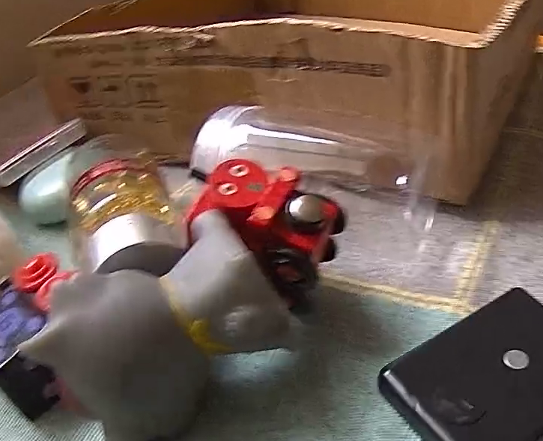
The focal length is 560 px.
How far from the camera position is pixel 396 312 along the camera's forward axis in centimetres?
19.5

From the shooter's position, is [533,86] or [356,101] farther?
[533,86]

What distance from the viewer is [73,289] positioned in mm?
148

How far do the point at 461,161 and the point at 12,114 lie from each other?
1.158ft

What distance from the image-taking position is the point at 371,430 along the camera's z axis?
0.517ft

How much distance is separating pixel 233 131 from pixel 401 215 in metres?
0.08

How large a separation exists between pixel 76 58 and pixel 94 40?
0.067 ft

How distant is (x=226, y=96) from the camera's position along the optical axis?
0.845 ft

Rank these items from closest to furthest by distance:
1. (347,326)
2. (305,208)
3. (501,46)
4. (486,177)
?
(305,208)
(347,326)
(501,46)
(486,177)

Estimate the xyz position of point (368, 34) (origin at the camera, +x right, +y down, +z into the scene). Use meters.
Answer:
(0.035, -0.073, 0.207)

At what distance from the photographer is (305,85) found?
0.765 feet

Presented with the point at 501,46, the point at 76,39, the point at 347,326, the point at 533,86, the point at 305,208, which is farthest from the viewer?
the point at 533,86

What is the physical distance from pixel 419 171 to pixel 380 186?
0.02 meters

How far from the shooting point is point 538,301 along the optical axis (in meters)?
0.19

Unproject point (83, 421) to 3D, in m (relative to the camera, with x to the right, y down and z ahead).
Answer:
(-0.066, 0.066, 0.174)

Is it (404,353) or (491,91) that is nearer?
(404,353)

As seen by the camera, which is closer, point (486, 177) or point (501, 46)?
point (501, 46)

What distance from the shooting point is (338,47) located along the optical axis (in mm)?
216

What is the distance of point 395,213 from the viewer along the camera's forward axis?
0.795ft

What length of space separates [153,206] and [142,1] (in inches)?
9.06

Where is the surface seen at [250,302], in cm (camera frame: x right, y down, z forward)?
(-0.6, 2.2, 14.6)

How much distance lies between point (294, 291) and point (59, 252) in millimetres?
134

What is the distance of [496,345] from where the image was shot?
0.544ft
